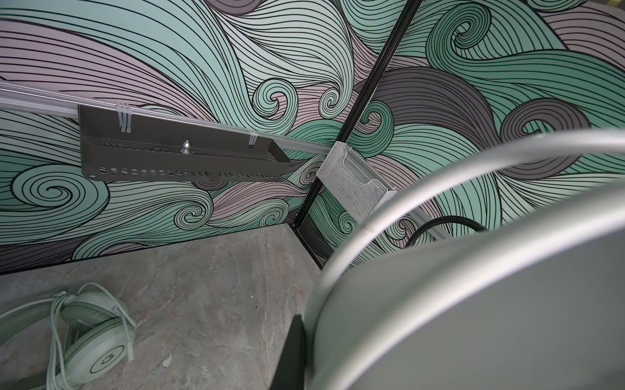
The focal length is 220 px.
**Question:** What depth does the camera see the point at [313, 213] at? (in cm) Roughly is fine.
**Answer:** 103

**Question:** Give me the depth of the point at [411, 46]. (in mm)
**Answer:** 687

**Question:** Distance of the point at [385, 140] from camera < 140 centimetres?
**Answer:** Yes

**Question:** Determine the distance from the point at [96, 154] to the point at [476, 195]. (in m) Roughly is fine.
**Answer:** 0.82

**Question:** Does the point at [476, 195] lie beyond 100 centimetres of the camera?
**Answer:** No

